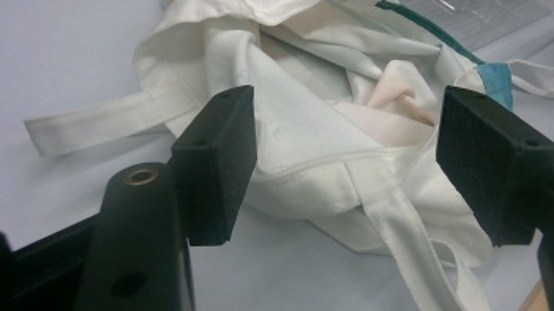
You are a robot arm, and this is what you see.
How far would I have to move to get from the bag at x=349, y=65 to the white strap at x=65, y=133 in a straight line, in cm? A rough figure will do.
22 cm
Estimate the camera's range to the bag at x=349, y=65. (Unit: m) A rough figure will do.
0.32 m
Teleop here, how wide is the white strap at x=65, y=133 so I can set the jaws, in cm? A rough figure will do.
2 cm
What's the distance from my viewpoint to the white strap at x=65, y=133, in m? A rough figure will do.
0.19 m
